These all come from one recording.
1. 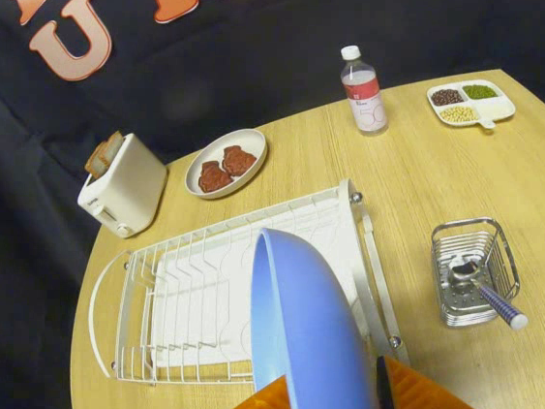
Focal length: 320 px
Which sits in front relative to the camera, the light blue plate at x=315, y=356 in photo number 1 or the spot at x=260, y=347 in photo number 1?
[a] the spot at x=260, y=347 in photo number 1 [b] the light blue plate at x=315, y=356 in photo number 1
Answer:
b
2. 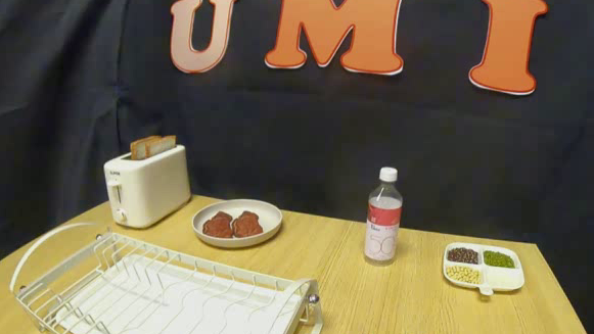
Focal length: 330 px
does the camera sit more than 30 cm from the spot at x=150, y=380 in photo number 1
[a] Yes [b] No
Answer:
a
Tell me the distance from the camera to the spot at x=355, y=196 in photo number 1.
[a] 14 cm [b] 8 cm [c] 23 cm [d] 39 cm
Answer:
d
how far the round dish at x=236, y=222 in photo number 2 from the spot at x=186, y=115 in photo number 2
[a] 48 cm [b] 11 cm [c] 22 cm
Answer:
a
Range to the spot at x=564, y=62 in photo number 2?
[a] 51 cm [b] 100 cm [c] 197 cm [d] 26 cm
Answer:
a
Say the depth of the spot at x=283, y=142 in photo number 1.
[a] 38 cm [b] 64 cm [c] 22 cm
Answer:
b
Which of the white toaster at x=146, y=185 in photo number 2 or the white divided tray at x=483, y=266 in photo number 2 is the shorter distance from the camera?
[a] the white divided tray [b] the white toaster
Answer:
a
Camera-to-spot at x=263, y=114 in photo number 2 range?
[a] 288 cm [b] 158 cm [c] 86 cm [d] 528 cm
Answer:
c
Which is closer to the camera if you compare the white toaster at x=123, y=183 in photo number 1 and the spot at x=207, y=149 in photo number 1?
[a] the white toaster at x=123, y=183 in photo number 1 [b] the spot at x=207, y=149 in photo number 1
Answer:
a
